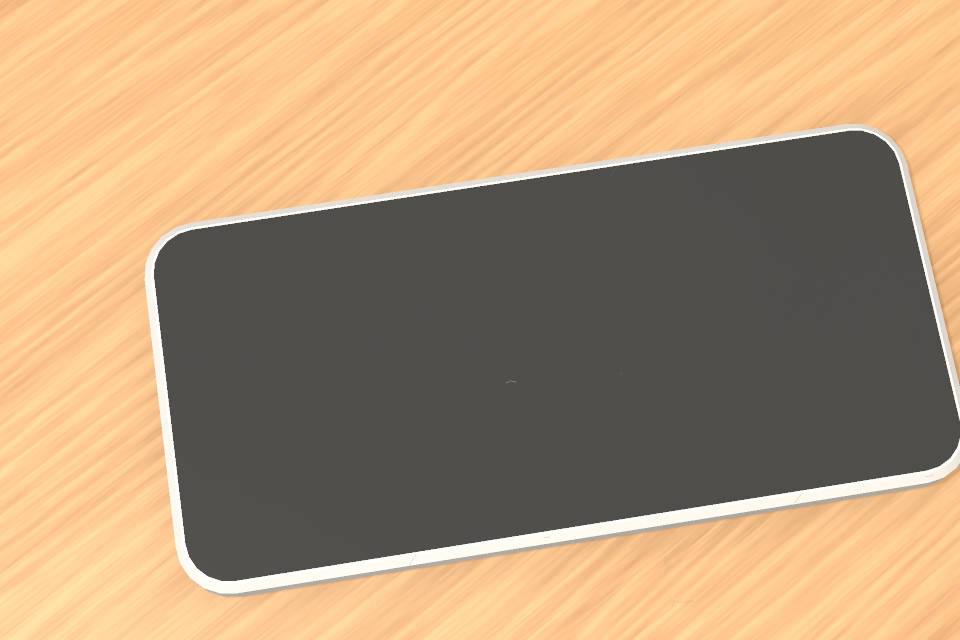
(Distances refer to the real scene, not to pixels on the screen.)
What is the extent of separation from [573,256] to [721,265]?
27mm

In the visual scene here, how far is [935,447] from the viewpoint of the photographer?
0.325m

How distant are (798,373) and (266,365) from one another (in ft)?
0.318

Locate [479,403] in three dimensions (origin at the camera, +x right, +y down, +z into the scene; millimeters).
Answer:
(0, 15, 327)

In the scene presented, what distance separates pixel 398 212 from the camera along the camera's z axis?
0.336m

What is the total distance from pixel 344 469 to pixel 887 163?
11.7 centimetres

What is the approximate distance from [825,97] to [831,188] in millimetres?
23

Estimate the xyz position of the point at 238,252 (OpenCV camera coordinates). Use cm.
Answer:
(-4.5, -1.3, 33.4)

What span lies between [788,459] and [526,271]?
59 millimetres

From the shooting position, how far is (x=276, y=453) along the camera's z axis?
324 millimetres

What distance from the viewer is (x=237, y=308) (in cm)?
33.1

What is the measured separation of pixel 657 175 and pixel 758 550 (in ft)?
0.236

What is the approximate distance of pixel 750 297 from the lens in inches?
13.08

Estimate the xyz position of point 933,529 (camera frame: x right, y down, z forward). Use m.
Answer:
(0.083, 0.038, 0.329)

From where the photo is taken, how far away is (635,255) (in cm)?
33.4

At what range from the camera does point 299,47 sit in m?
0.354

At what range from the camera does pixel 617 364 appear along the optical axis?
0.329m

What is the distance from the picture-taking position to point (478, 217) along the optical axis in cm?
33.6
